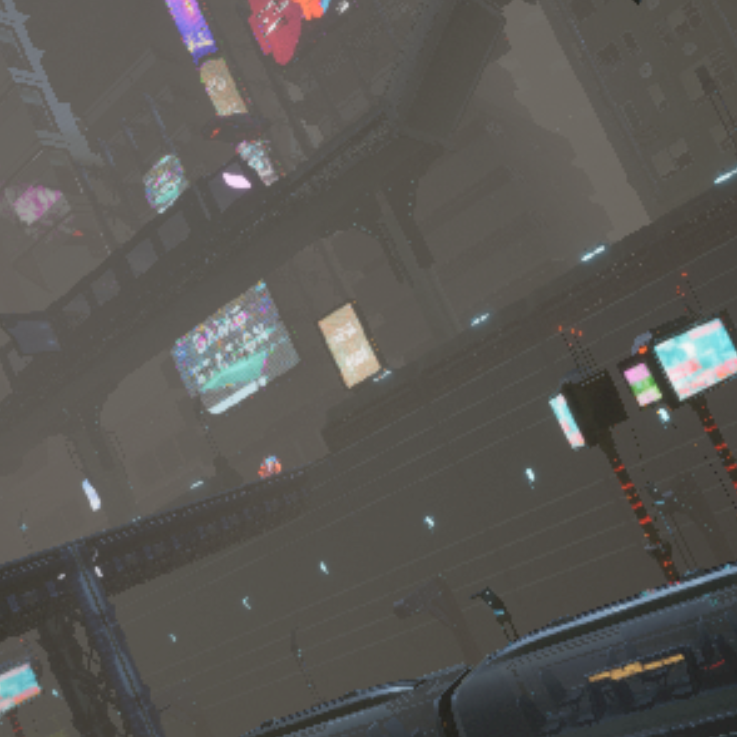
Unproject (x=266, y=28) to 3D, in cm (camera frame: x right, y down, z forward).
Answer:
(-563, -1987, 4886)

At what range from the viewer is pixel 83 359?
4791 centimetres

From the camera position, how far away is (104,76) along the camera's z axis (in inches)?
2376

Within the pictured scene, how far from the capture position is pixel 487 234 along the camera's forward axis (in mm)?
45535

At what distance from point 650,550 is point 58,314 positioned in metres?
39.3

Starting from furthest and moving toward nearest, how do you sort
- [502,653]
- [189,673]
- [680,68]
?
[189,673]
[680,68]
[502,653]

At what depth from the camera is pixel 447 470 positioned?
114 ft

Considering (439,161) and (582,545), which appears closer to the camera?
(582,545)

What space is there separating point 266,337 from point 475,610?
24.9m

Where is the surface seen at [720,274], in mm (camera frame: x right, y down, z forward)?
(12838, -3394, 27850)

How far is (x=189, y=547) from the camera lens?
32.5m

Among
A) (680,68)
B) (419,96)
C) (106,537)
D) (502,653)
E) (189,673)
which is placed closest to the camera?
(502,653)

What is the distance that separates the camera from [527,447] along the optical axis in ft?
107

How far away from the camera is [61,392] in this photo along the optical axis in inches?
1986

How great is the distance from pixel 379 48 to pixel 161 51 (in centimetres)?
2070

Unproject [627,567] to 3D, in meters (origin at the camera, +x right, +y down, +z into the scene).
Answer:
(10.42, 7.97, 30.71)

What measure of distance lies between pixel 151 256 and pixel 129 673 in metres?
33.9

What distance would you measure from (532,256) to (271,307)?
58.9ft

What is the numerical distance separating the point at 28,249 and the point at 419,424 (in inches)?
1967

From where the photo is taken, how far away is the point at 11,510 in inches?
3245

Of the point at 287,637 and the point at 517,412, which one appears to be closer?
the point at 517,412

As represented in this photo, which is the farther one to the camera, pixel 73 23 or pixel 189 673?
pixel 73 23

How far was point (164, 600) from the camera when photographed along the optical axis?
4530 cm
